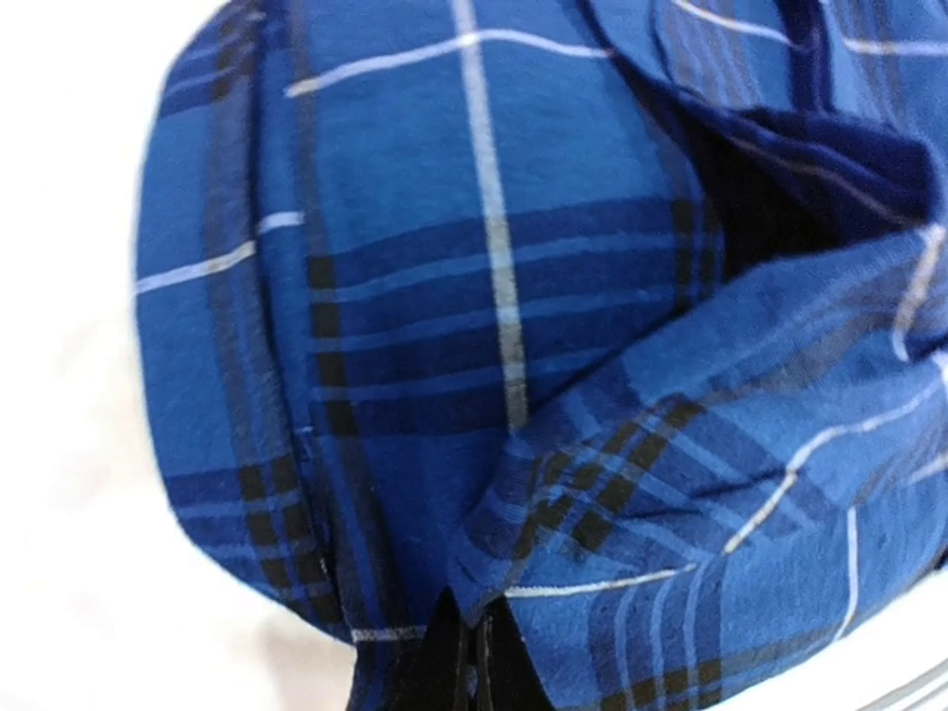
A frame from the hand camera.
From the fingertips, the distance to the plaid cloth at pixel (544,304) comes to 65 mm.
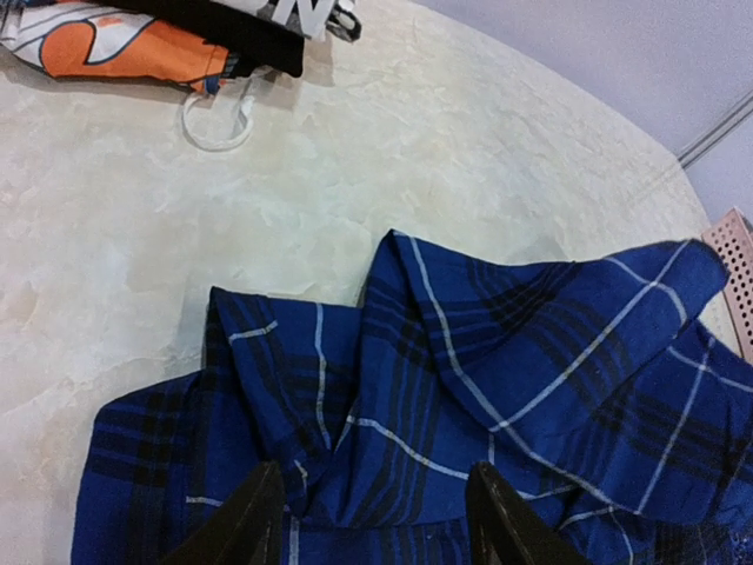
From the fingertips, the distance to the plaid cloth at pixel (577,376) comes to 128 mm.
